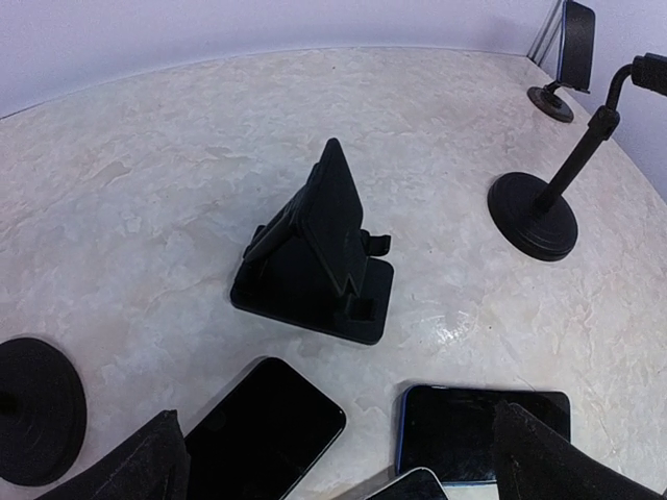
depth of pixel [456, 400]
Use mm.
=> ~234 millimetres
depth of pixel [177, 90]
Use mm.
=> ~402 millimetres
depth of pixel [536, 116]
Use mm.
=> ~494 millimetres
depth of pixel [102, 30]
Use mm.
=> ~365 millimetres
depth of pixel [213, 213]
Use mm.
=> ~305 millimetres
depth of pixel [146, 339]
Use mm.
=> ~237 millimetres
